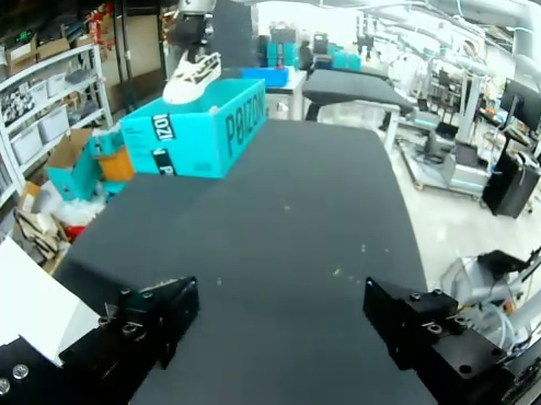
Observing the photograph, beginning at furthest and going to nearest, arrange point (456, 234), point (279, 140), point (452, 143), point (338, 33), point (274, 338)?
point (338, 33)
point (452, 143)
point (456, 234)
point (279, 140)
point (274, 338)

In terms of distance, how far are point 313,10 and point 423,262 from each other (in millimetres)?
4667

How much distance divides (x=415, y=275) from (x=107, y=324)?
385mm

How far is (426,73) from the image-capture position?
2603 mm

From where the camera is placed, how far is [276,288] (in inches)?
12.24

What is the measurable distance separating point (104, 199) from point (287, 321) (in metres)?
1.73

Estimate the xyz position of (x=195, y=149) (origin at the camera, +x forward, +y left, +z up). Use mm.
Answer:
(482, 165, 116)

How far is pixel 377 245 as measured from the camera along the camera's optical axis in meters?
0.36

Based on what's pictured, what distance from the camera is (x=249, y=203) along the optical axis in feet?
1.50

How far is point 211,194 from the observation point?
48.2 centimetres

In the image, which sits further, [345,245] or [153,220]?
[153,220]

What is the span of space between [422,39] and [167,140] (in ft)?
7.01

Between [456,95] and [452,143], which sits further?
[456,95]

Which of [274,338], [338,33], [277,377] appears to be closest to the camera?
[277,377]

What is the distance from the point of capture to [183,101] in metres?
0.52

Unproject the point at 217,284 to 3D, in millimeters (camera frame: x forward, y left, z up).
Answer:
(317, 78, -119)

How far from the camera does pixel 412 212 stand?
1.45 metres

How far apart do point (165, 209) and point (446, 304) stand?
480 millimetres

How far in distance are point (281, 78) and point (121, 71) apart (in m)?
1.75

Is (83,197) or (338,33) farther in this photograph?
(338,33)

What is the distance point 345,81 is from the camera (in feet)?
5.14

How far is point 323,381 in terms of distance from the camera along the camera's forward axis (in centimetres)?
20.4

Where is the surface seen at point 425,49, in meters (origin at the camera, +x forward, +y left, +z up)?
(1.307, -1.296, 1.302)
